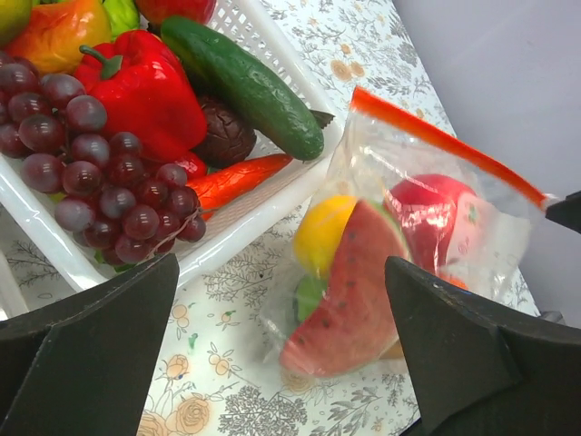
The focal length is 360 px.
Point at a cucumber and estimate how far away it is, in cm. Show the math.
Position in the image: (227, 70)
Edges: (165, 21), (323, 148)
Apparent size = √((323 − 165)² + (148 − 21)²) = 203 px
Real size ≈ 16.9 cm
Distance from the camera = focal length × real size ÷ apparent size = 360 × 16.9 ÷ 203 = 30.0 cm
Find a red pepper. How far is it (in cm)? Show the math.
Position in the image: (219, 188)
Edges: (236, 163), (247, 192)
Apparent size = √((247 − 236)² + (192 − 163)²) = 31 px
Real size ≈ 2.8 cm
Distance from the camera = focal length × real size ÷ apparent size = 360 × 2.8 ÷ 31 = 32.5 cm
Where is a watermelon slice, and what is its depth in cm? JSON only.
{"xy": [349, 331], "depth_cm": 25.7}
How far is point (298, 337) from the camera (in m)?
0.27
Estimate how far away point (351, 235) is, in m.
0.23
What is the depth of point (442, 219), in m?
0.25
